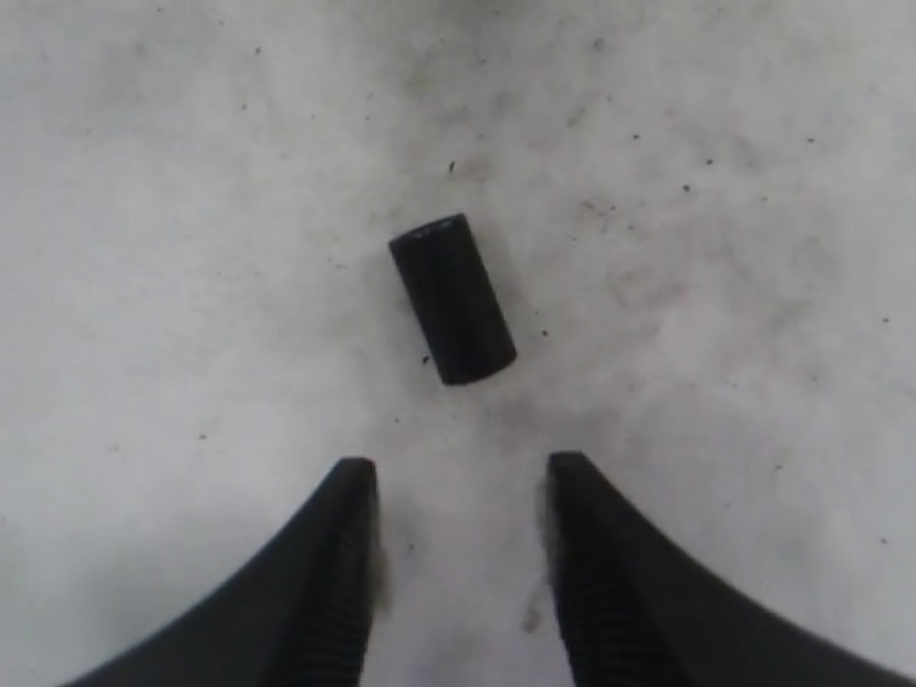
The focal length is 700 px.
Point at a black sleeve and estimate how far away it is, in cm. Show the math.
Position in the image: (451, 296)
Edge pixels: (424, 225), (484, 378)
Size in the image = √((484 − 424)² + (378 − 225)²) = 164 px
Physical size ≈ 3.5 cm
Distance from the camera = focal length × physical size ÷ size in the image = 700 × 3.5 ÷ 164 = 14.9 cm
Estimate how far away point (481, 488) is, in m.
0.166
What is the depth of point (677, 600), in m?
0.075
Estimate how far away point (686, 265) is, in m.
0.166
